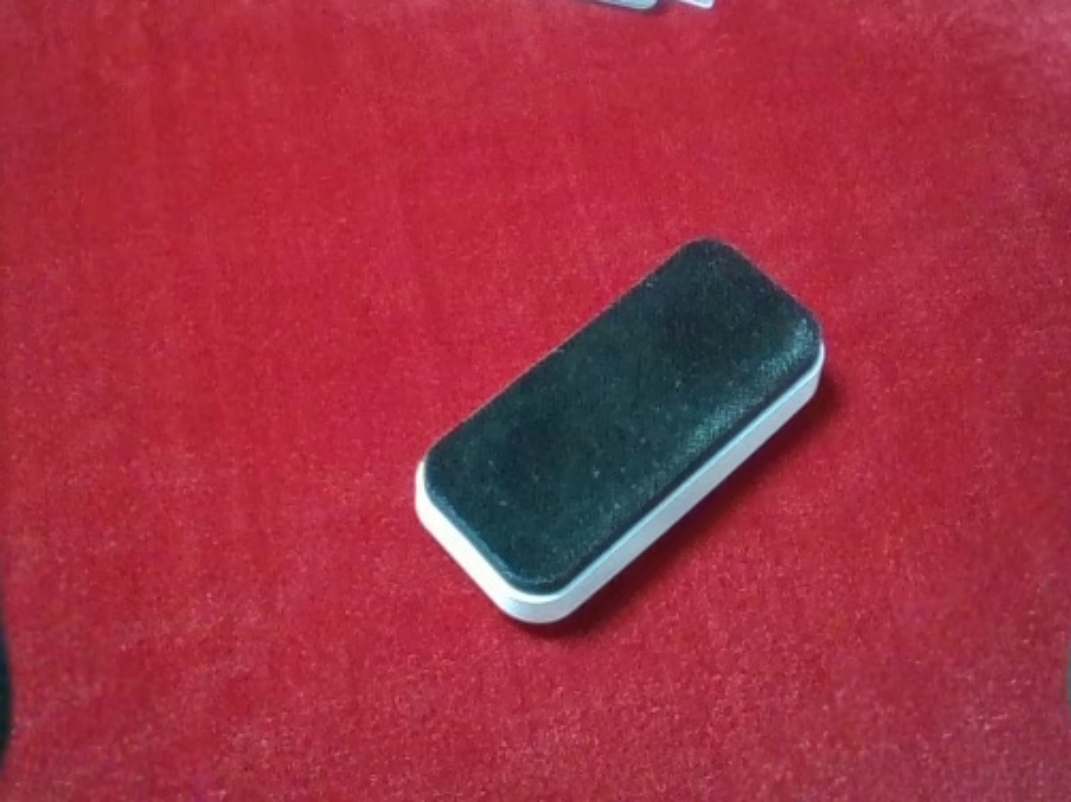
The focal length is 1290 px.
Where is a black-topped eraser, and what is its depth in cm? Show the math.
Pixel: (628, 423)
Endpoints: (461, 565), (779, 289)
Apparent size = √((779 − 461)² + (565 − 289)²) = 421 px
True size ≈ 12.6 cm
Depth = focal length × true size ÷ apparent size = 1290 × 12.6 ÷ 421 = 38.6 cm
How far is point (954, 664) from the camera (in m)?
0.117
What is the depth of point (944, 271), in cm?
43.5
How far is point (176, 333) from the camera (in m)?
0.418
